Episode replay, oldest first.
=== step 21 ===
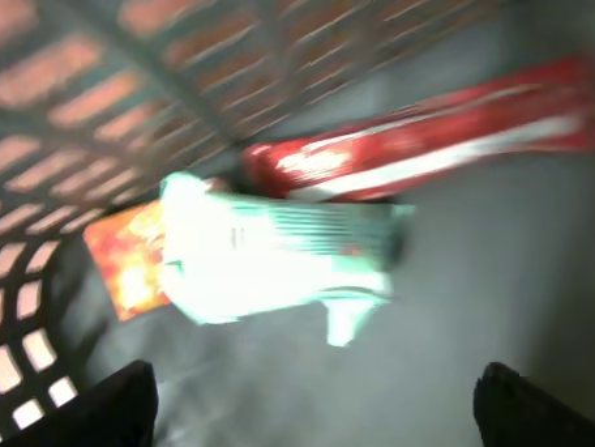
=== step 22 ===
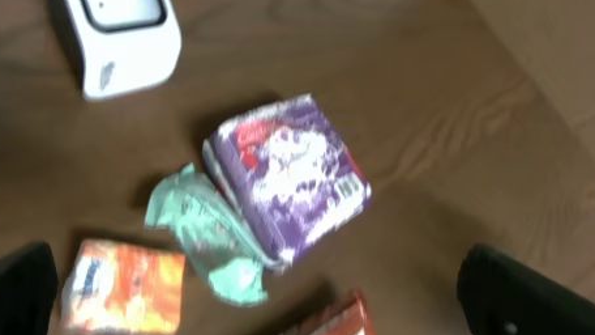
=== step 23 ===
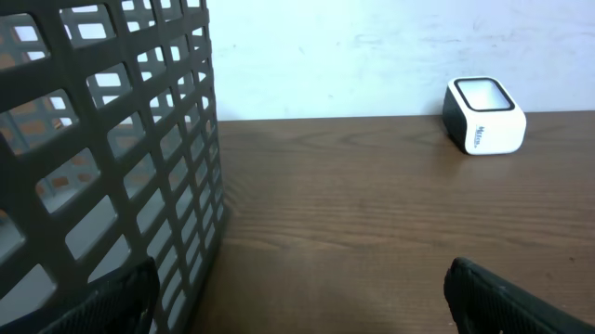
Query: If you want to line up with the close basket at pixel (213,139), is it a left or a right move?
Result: Left
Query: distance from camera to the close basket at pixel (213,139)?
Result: 26.6 cm
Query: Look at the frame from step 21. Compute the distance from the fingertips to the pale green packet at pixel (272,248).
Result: 9.9 cm
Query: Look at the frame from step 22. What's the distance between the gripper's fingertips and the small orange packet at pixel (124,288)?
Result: 21.5 cm
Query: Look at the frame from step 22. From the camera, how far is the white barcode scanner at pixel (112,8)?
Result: 34.4 cm
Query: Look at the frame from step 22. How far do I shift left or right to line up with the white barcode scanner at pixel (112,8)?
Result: Left by 11.6 cm
